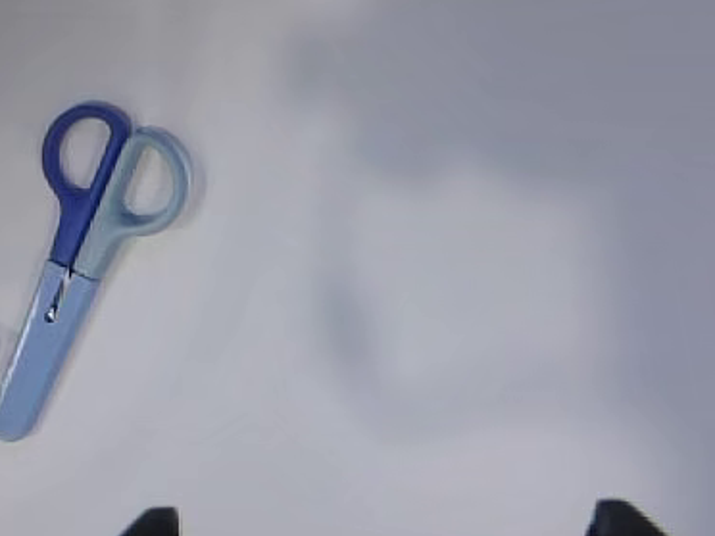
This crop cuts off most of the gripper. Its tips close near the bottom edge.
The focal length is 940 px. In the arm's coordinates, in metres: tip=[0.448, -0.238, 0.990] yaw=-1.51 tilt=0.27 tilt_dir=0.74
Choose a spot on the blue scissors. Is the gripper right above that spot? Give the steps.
Blue scissors: at (98, 219)
Going straight down, the gripper lands at: (467, 285)
Gap right in the image ≈ -0.124 m
Gap up in the image ≈ 0.020 m
Image right, in the arm's axes = (cos(yaw), sin(yaw)) = (cos(-1.51), sin(-1.51)) = (0.061, -0.998)
Image up, in the arm's axes = (-sin(yaw), cos(yaw)) = (0.998, 0.061)
Move = gap right * image right + gap up * image up = -0.124 * (0.061, -0.998) + 0.020 * (0.998, 0.061) = (0.012, 0.125) m
Goal = tip + move = (0.448, -0.238) + (0.012, 0.125) = (0.460, -0.113) m
Distance to move = sqrt(0.012^2 + 0.125^2) = 0.126 m
Lined up (within 0.02 m)? 0.126 >= 0.02, so no
